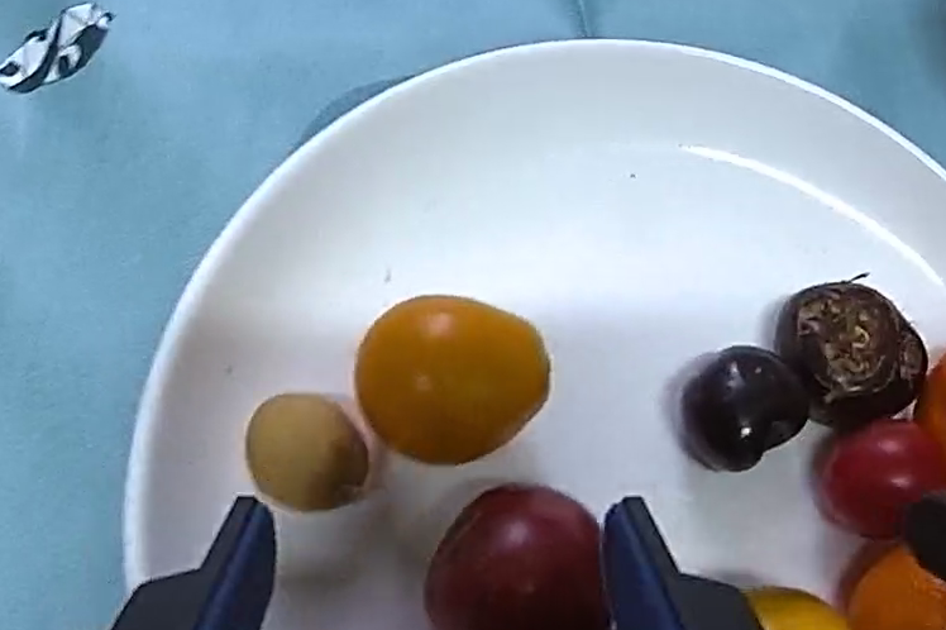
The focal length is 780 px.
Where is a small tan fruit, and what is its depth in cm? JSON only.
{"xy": [307, 454], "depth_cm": 15.7}
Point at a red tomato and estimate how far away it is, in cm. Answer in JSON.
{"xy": [877, 478], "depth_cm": 15.6}
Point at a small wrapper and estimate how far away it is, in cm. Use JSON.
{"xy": [51, 49], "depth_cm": 23.8}
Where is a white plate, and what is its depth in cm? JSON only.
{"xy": [562, 170], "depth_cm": 21.0}
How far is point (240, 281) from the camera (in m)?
0.175
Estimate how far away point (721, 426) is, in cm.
16.9
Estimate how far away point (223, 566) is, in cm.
9.8
